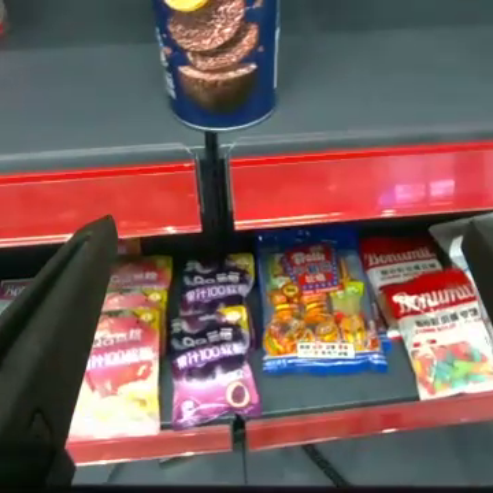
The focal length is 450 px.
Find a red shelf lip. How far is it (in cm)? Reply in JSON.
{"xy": [295, 430], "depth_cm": 57.7}
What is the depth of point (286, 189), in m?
0.250
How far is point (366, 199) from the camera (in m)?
0.256
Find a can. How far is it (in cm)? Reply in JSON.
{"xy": [215, 33], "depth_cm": 21.9}
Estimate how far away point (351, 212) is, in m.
0.258
